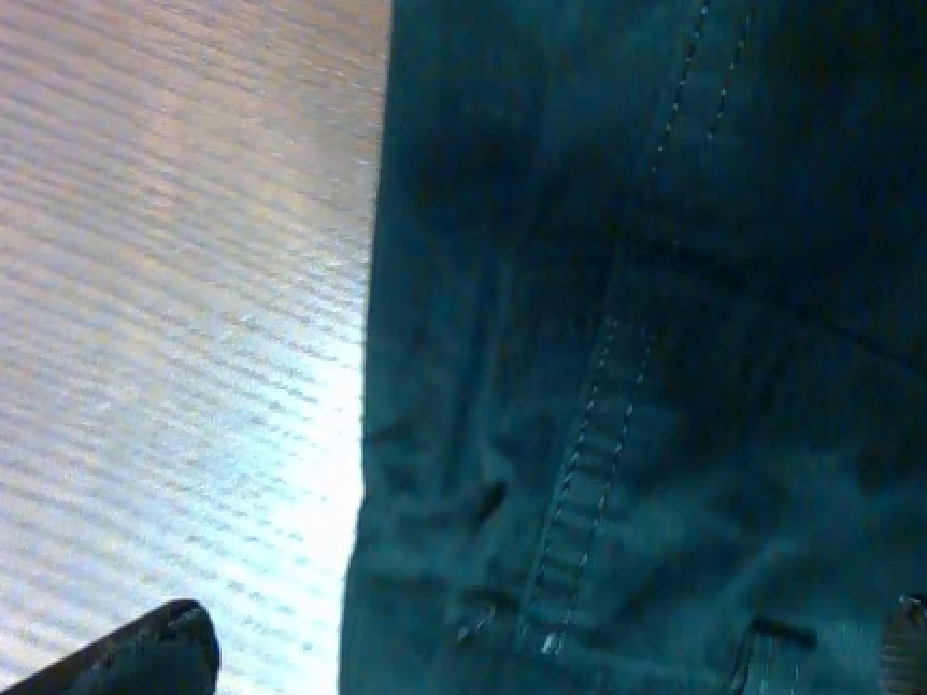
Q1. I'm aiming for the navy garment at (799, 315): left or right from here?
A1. From what I can see, right.

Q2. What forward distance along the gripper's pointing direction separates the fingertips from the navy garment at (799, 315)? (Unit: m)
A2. 0.058 m from the fingertips.

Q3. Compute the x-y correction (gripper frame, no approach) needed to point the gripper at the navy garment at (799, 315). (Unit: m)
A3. Move 0.049 m right and 0.025 m up.

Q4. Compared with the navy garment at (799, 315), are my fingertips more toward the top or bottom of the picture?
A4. The fingertips are nearer the bottom of the picture than the navy garment at (799, 315).

